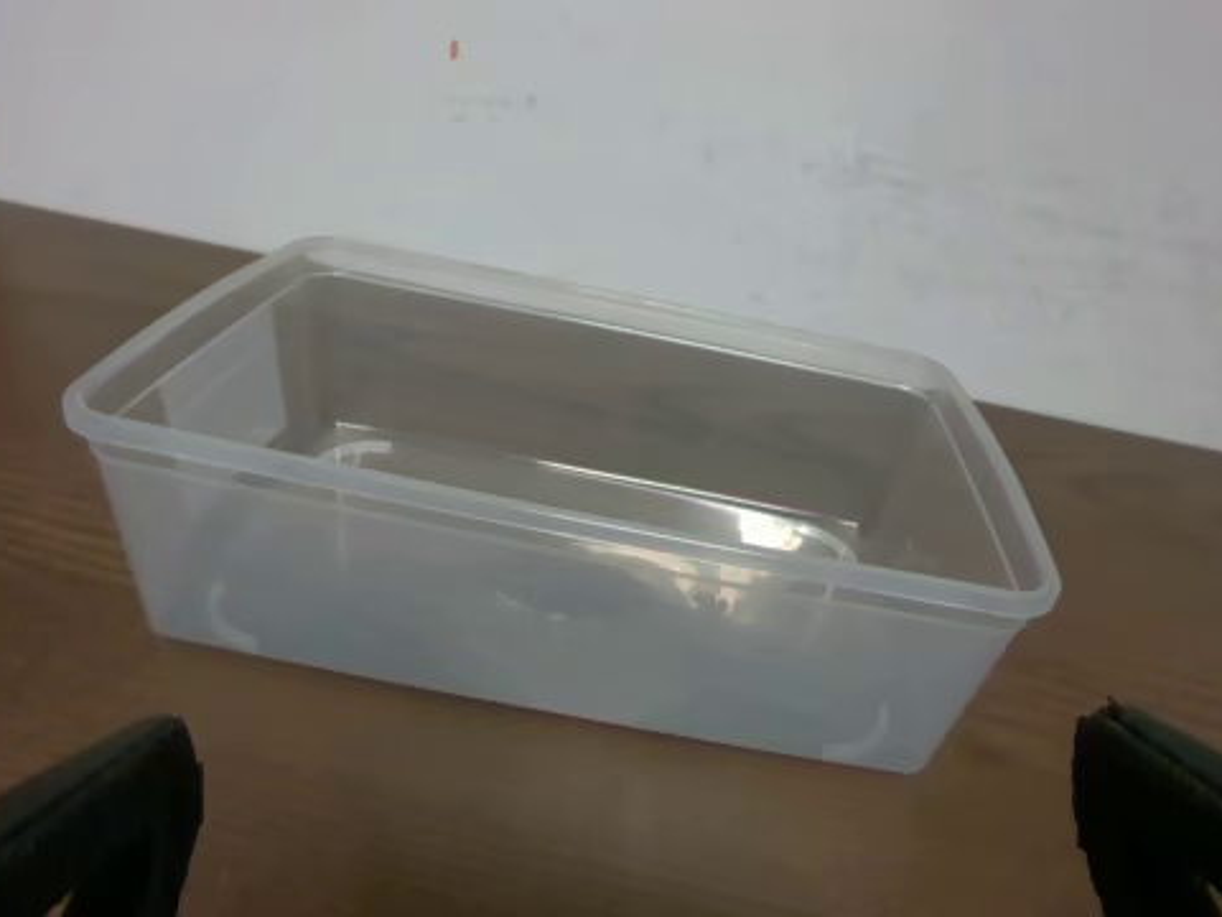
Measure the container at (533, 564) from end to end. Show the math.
Real span ≈ 30.9 cm
Endpoints: (64, 400), (1055, 598)
Span in the image = √((1055 − 64)² + (598 − 400)²) = 1011 px
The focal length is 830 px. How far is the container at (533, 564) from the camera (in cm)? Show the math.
Depth = focal length × real span / span in the image = 830 × 30.9 / 1011 = 25.4 cm
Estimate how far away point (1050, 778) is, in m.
0.090
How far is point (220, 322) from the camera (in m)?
0.322
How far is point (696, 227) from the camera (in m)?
0.578
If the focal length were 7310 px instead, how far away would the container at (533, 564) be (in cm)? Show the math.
Depth = focal length × real span / span in the image = 7310 × 30.9 / 1011 = 223.4 cm
